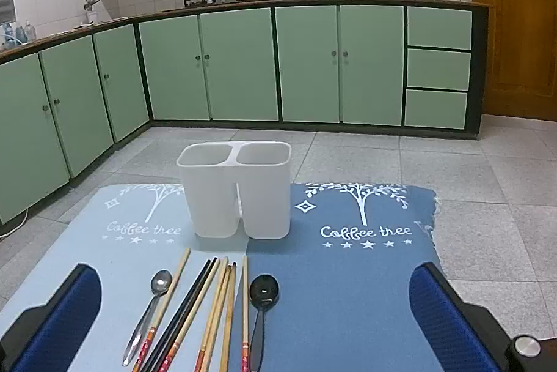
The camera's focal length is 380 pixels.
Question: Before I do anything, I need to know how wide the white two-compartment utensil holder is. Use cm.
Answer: About 14.3 cm.

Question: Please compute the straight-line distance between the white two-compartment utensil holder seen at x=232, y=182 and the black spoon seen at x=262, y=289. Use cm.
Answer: About 14.9 cm.

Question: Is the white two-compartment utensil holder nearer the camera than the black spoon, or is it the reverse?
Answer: The black spoon.

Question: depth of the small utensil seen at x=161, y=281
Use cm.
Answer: About 45.7 cm.

